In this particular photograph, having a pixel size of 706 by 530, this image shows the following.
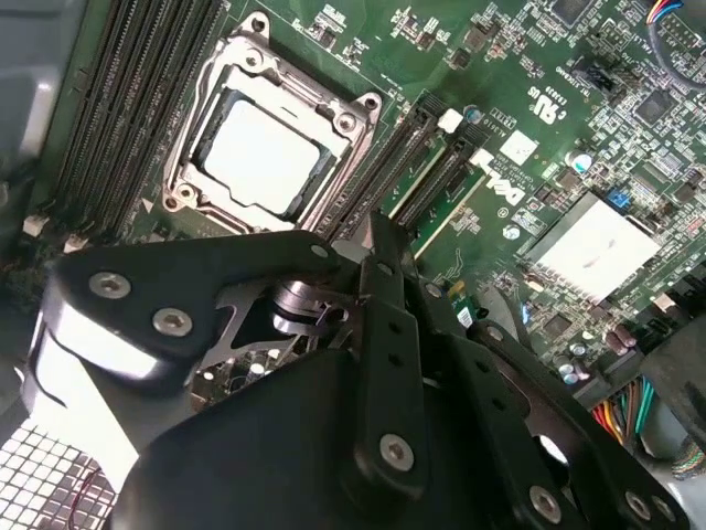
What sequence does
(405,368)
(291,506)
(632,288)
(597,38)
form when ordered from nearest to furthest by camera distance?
(291,506), (405,368), (597,38), (632,288)

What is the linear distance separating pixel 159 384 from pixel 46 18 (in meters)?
0.168

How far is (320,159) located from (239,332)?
115 mm

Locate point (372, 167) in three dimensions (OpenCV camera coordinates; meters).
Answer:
(0.010, -0.044, 0.204)

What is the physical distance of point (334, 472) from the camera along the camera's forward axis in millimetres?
66

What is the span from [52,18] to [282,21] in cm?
8.8

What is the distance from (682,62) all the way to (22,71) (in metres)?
0.267

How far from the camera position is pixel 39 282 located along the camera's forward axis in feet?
0.804

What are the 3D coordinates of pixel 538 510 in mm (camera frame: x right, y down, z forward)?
(28, 37, 64)

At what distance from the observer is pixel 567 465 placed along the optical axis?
0.096 metres

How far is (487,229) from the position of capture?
218 mm

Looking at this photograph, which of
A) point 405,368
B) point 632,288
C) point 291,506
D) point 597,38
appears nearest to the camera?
point 291,506

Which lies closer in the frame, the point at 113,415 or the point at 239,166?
the point at 113,415

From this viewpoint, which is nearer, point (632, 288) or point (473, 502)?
point (473, 502)

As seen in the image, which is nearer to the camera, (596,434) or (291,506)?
(291,506)

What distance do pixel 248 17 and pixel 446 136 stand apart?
96 millimetres

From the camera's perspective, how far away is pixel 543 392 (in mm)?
106

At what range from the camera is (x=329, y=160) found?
0.655 feet

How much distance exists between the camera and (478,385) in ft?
0.291

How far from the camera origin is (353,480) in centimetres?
6.2

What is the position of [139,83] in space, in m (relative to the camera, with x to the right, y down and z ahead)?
(-0.092, -0.078, 0.189)

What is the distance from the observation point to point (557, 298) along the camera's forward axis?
0.776 feet

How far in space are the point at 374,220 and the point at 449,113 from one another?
0.057 metres
